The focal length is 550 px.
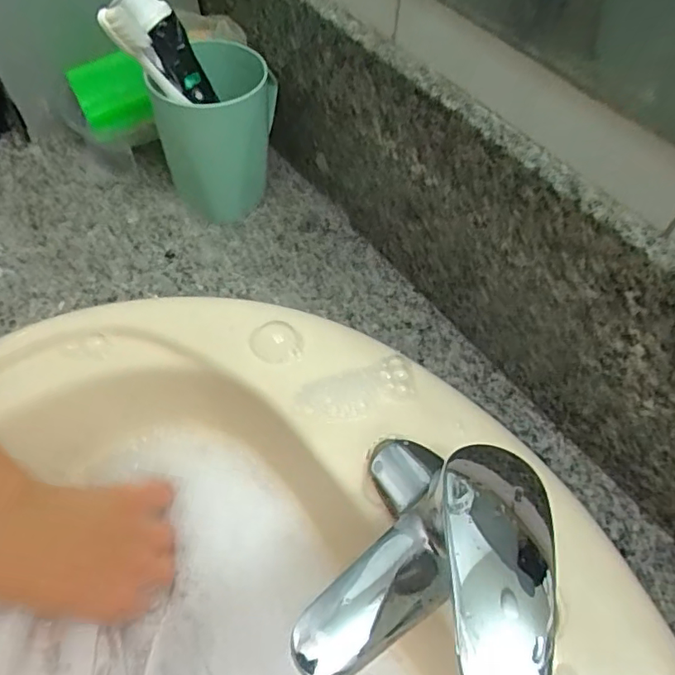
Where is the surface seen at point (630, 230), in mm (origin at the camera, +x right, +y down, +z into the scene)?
(137, -50, 257)

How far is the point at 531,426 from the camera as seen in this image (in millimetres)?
369

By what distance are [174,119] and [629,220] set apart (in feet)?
0.946

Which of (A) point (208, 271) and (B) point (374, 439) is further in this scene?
(A) point (208, 271)

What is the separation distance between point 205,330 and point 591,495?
0.889 ft

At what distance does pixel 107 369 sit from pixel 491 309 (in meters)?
0.259

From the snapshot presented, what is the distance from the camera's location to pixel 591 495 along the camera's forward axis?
343mm

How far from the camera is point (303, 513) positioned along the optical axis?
0.361 metres

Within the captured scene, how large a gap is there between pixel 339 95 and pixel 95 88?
0.703 ft

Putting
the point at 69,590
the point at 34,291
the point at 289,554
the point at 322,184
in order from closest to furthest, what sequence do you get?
the point at 69,590 < the point at 289,554 < the point at 34,291 < the point at 322,184

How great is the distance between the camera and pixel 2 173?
0.479m

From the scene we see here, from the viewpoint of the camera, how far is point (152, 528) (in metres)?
0.355

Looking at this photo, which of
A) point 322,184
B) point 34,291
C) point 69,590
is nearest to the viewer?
point 69,590

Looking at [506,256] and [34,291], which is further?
[34,291]

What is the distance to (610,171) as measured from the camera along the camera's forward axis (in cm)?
27.5

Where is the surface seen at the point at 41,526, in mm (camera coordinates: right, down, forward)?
(-162, 104, 302)

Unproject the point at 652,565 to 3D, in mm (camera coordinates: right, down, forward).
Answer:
(184, 133, 322)

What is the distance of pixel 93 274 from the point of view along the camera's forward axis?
419mm

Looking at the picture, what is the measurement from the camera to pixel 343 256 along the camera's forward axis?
1.460 ft

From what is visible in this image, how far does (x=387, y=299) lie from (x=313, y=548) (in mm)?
185

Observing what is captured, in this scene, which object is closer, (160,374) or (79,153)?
(160,374)

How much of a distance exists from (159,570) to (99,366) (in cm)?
13.9

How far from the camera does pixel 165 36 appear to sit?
1.226 ft
